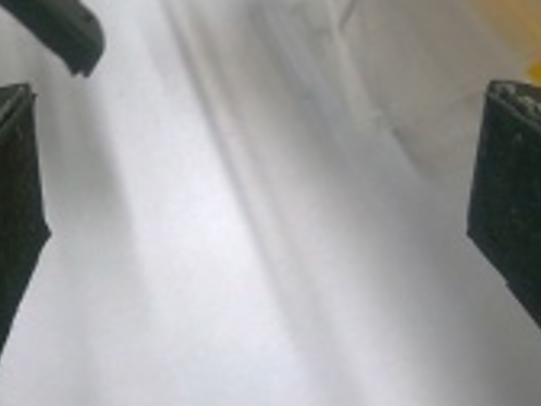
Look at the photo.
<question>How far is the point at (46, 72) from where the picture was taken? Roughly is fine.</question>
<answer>About 12 in.</answer>
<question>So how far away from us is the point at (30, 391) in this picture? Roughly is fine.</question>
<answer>About 9 in.</answer>
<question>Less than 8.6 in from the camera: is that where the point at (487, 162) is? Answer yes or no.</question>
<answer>Yes.</answer>
